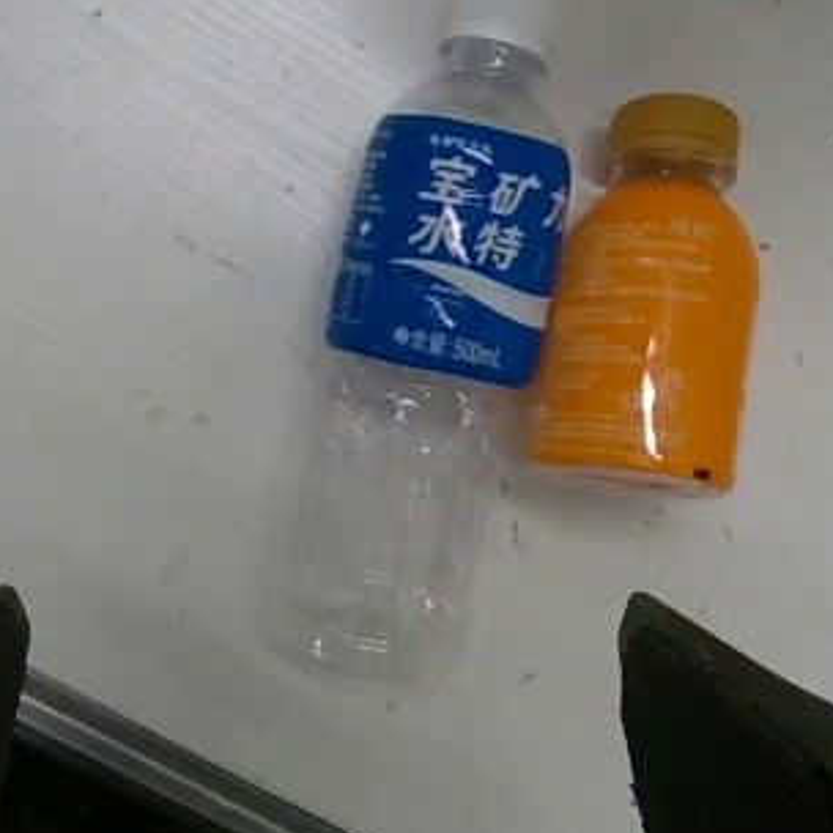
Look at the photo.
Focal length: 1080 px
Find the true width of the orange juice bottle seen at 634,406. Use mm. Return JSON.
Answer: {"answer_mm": 56}
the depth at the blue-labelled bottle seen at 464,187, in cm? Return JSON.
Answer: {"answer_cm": 29.4}
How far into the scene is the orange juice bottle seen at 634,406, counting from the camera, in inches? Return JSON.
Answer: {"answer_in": 11.8}
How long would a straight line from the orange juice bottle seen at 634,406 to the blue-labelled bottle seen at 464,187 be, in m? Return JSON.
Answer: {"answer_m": 0.077}
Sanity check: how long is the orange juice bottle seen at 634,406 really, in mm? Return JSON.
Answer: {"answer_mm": 119}
